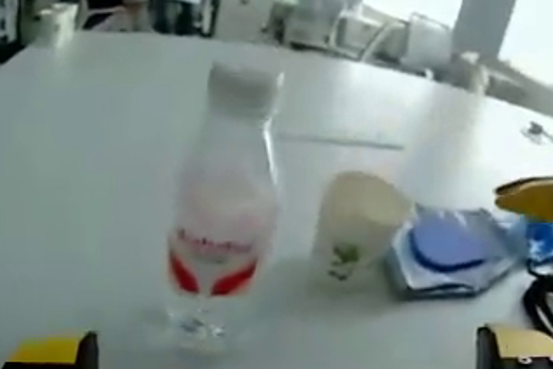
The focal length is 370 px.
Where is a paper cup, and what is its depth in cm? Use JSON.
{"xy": [357, 225], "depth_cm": 25.3}
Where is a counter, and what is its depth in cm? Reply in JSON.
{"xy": [33, 185], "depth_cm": 31.1}
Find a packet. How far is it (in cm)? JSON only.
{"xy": [451, 251], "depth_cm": 35.2}
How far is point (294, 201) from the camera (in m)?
0.393
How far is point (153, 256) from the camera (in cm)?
28.1
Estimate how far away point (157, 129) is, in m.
0.465
